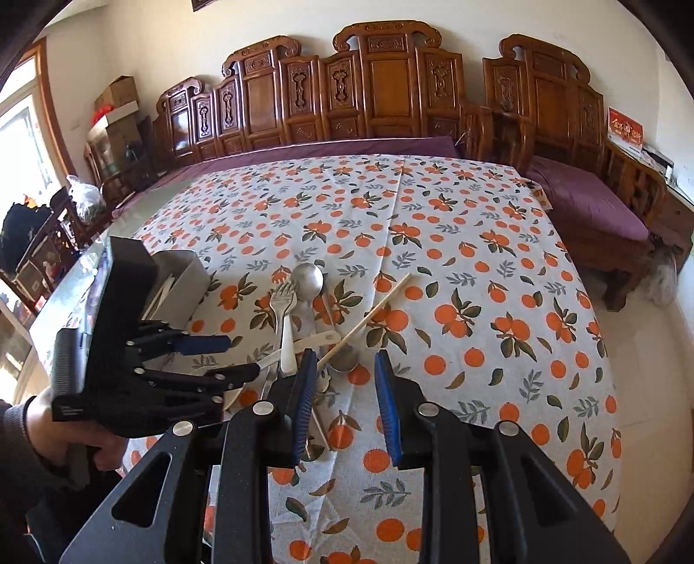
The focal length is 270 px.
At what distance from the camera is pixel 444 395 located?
0.218 metres

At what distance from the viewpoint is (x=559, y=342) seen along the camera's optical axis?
22.6 centimetres

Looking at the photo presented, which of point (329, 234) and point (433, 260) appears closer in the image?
point (433, 260)

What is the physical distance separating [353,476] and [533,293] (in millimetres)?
292

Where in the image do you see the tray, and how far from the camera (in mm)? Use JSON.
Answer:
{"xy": [187, 278], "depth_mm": 311}

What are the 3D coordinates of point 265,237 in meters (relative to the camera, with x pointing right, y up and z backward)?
(-0.134, 0.093, -0.428)

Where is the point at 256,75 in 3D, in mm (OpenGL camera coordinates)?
(-506, 1231, -1073)

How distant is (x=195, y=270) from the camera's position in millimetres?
327

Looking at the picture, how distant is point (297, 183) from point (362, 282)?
365mm

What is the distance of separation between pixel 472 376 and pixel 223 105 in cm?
181.1

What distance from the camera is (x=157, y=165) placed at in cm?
155.8

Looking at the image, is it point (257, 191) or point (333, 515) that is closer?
point (333, 515)

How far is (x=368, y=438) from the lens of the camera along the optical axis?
0.662 feet

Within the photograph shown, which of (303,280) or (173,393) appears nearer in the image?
(173,393)

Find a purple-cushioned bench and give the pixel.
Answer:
(586,200)

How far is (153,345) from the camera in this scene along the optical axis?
182mm

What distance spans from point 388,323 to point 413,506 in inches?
7.29

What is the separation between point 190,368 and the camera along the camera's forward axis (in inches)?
10.58

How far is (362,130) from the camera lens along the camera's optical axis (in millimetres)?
1150
